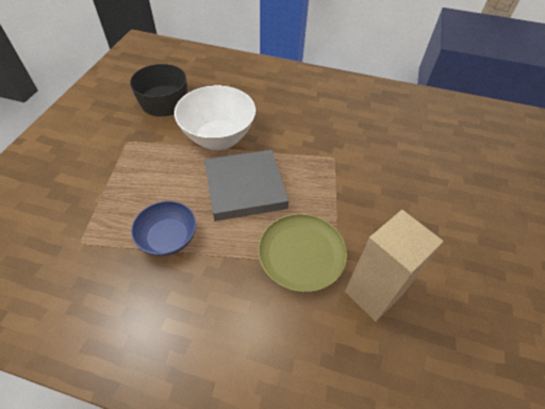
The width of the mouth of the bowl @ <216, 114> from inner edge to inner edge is 174 mm.
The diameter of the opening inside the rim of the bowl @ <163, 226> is 112 mm.
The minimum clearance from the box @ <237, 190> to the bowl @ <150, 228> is 35 mm.
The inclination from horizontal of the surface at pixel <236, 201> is 0 degrees.
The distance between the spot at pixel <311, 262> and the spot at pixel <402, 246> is 214 mm.
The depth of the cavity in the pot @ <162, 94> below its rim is 58 mm.
